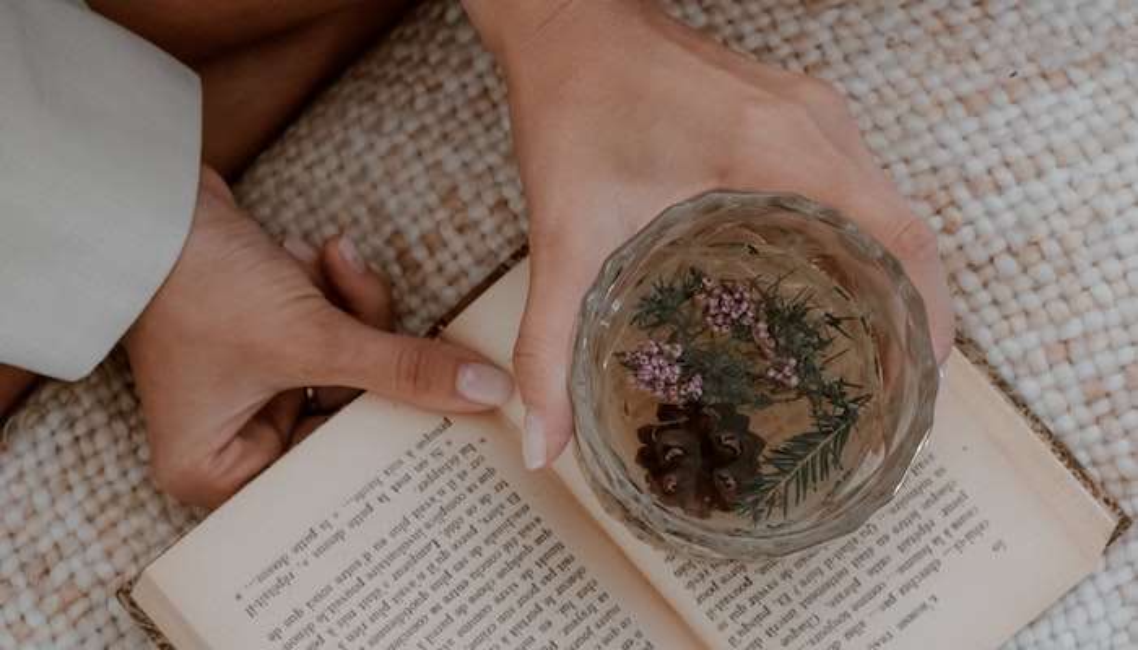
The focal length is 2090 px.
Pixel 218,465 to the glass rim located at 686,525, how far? ~134 millimeters
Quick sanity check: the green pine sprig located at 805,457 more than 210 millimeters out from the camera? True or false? true
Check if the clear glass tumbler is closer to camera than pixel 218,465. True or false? true
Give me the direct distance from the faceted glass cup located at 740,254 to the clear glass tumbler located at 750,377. About 33 millimeters.
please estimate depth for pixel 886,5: 549 millimeters, roughly.
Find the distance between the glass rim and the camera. Close to 452 millimeters.
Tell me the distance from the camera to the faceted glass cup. Close to 469 millimeters.
